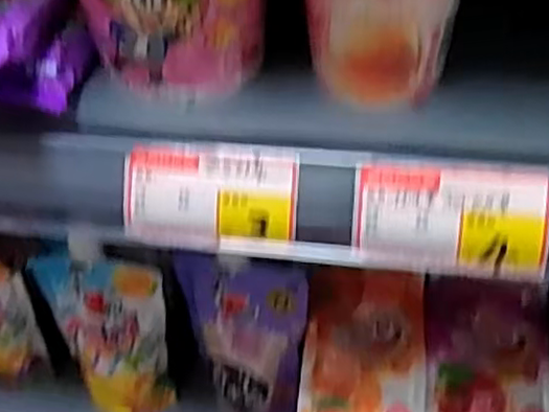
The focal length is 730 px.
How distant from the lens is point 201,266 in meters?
0.439

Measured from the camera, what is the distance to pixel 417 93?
0.294m

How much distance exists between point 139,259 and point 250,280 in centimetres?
6.8

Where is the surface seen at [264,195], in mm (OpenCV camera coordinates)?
(-4, -4, 290)

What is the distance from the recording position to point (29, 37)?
28.7cm

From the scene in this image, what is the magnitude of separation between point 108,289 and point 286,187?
197 millimetres

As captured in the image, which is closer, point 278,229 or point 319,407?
point 278,229

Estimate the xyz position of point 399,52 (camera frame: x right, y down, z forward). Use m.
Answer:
(0.048, -0.058, 0.277)

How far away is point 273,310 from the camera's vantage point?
0.442 meters

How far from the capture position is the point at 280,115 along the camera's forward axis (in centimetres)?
31.8

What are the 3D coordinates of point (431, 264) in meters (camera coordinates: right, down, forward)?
(0.060, 0.022, 0.286)

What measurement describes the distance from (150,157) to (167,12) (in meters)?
0.060

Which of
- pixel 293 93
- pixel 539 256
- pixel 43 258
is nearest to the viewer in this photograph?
pixel 539 256

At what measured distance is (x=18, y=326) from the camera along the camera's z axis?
0.486 metres

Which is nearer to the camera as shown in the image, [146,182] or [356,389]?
[146,182]

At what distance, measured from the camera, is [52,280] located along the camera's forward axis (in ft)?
1.484

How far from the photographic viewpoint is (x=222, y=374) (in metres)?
0.489

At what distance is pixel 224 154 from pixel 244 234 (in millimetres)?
34

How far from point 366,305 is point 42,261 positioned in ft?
0.698

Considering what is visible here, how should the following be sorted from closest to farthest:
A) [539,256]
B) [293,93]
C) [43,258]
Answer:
1. [539,256]
2. [293,93]
3. [43,258]

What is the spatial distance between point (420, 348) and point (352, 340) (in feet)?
0.139

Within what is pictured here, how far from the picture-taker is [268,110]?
0.318 meters
